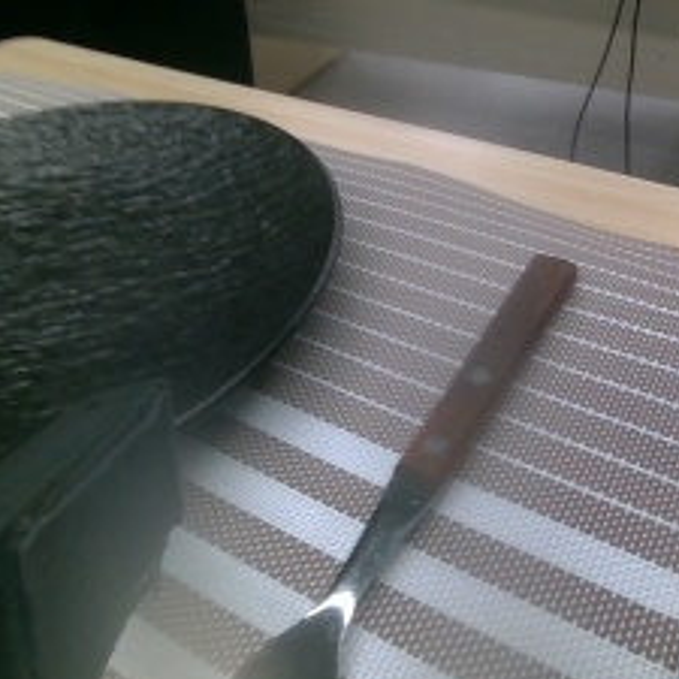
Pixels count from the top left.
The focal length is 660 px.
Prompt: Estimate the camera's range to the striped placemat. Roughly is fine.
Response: 147 mm

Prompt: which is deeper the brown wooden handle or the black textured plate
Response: the black textured plate

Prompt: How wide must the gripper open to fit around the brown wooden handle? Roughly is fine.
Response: 14 mm

